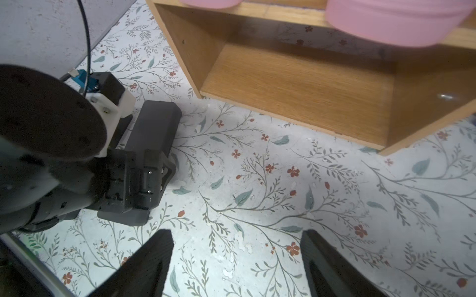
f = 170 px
Along the direction of approach, how far does the pink case located at [407, 23] lie ahead of the tips in cm? Return JSON. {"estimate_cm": 5.1}
I'm the arm. In my wrist camera, how far is the pink case located at [407, 23] above or below where I'm pointing in cm? Return JSON. Use signs: + is up. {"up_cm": 10.4}
Measure the sideways offset of the pink case located at [407, 23] from the jaws. (Unit: cm) Return JSON. Use signs: + is right. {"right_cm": 9.6}
